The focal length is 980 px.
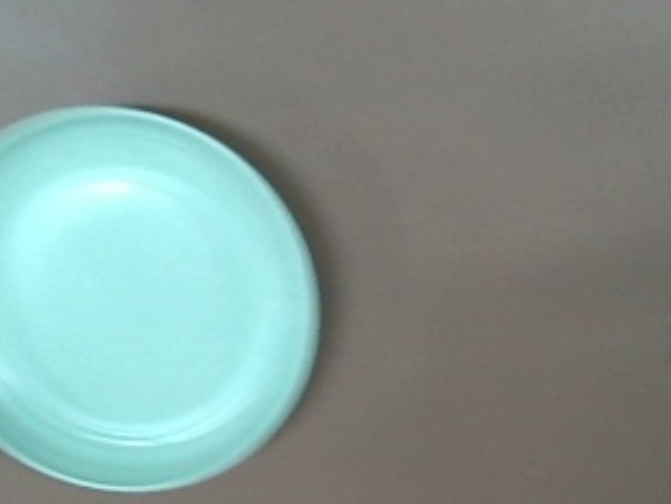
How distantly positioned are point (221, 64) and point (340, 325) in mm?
146

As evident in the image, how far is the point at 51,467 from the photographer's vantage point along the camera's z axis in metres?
0.52

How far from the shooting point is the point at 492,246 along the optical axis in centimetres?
51.0

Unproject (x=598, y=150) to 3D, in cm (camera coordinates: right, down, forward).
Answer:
(13.2, -5.0, 50.0)

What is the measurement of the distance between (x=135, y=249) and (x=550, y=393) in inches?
9.19

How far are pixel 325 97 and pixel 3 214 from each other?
0.570ft

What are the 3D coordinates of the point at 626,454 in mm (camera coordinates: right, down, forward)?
(161, 112, 534)

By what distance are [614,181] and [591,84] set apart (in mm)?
50

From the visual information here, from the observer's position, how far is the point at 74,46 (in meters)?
0.49

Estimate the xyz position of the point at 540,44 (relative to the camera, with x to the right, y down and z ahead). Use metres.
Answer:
(0.100, -0.100, 0.490)

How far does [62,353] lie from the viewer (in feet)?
1.71

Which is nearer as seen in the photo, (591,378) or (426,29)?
(426,29)

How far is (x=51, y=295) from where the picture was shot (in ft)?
1.69

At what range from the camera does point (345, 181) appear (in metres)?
0.50

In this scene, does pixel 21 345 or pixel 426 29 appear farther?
pixel 21 345

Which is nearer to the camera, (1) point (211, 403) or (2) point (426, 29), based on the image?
(2) point (426, 29)

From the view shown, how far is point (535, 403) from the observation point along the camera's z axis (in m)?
0.53

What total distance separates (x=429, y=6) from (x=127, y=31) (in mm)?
147

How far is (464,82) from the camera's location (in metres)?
0.49

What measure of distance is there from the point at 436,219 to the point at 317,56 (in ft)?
0.33

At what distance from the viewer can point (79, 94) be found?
1.631ft
